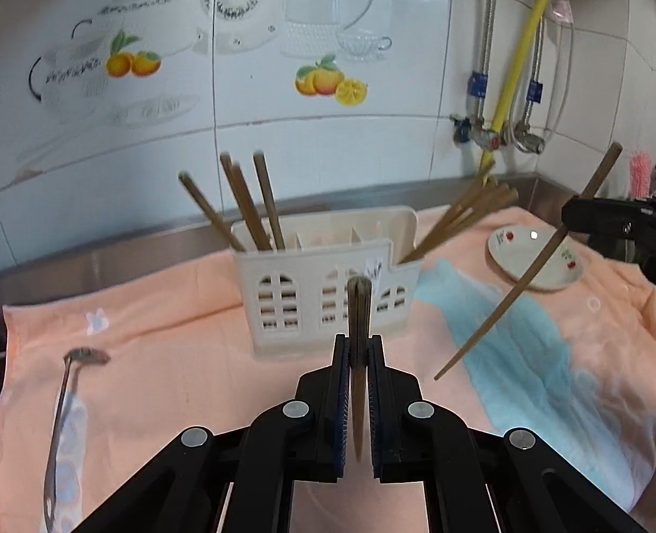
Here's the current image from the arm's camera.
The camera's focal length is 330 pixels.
**At which pixel can you see the yellow hose, and how far away, in centimeters? Write "none" for anything that's not in the picture.**
(516,67), 39.4 centimeters

**I need to know: is the cream plastic utensil caddy over 10 centimeters from the camera? Write "none" for anything that's not in the picture.**
yep

**How far does the camera sit from the point at (341,22)?**
Approximately 32.2 centimeters.

**Need depth of the point at (497,95) from the camera.**
46.2 centimeters or so.

